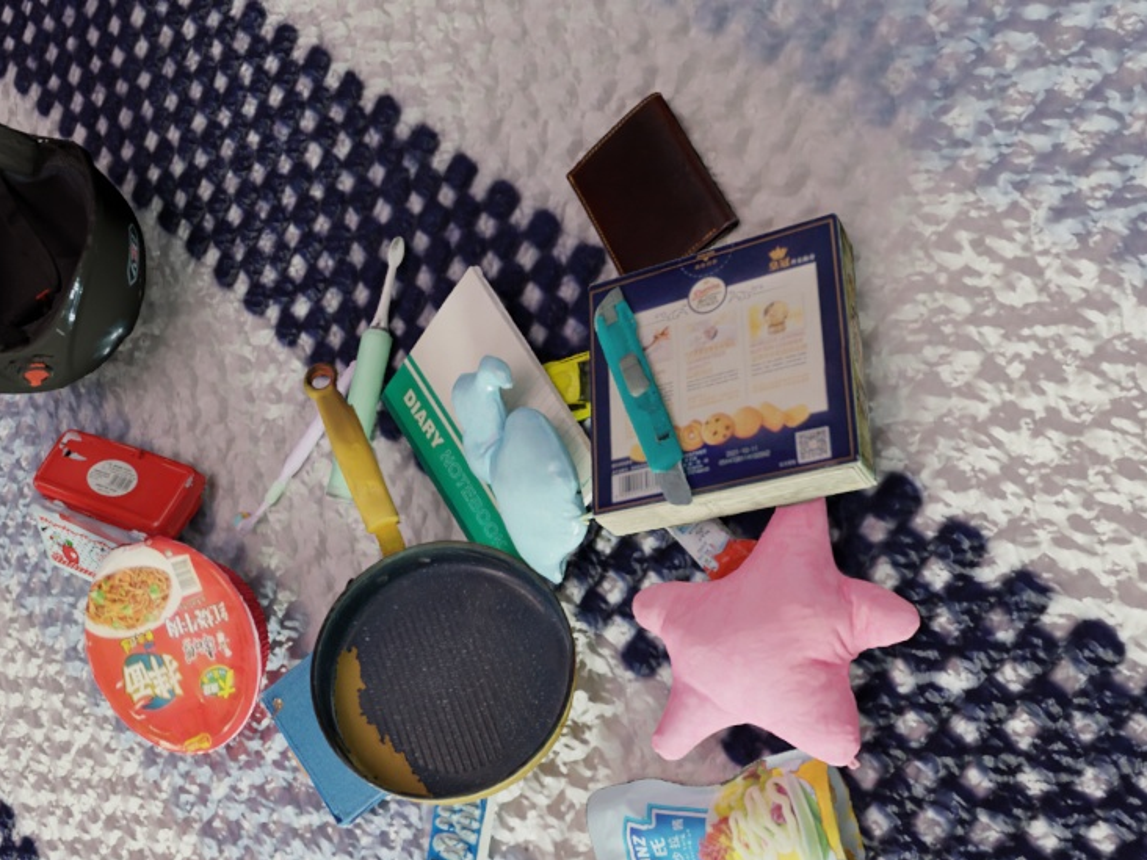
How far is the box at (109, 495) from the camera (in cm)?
135.7
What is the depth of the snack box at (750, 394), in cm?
95.4
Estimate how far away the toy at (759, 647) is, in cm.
93.5
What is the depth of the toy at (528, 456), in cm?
103.1
